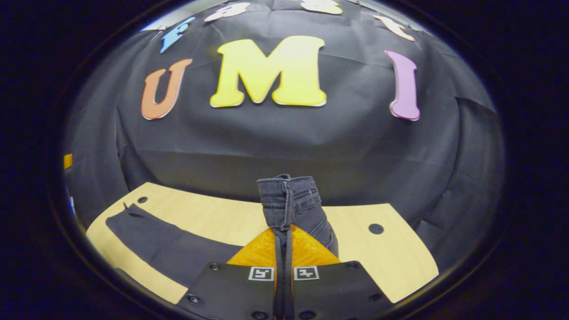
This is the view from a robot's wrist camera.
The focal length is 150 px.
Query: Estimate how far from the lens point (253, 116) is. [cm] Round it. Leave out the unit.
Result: 44
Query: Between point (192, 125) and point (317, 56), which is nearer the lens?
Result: point (317, 56)
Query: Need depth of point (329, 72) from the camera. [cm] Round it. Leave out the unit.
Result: 39
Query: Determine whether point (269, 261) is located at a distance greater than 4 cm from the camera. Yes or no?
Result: yes
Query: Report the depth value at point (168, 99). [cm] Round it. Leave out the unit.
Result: 41
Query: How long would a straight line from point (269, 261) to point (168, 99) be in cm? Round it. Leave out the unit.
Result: 66
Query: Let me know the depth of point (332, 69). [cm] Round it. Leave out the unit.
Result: 39
